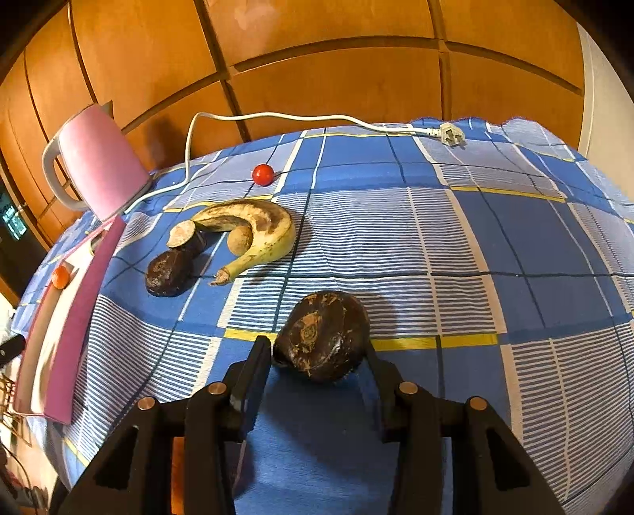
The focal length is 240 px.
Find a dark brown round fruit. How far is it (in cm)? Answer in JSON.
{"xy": [322, 340], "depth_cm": 10.1}
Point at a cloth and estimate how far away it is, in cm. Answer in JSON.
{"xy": [498, 245], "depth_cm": 14.3}
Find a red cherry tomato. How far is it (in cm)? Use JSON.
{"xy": [262, 174], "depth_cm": 25.5}
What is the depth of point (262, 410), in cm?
10.7
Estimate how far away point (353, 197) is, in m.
0.212
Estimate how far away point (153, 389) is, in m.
0.120
